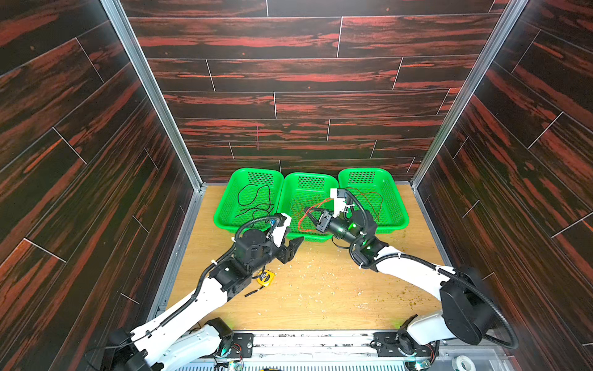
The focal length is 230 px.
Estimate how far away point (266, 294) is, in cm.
86.9
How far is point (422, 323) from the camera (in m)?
0.590
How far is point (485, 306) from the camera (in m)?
0.453
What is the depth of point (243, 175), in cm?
116.3
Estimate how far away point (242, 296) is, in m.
0.865
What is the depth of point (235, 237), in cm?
54.5
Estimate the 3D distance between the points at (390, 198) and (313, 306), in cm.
62.1
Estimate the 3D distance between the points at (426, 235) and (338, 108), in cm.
68.5
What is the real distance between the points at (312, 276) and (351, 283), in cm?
15.3
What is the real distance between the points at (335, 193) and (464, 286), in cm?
38.3
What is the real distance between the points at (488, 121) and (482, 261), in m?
0.488
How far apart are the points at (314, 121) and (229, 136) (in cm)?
38.4
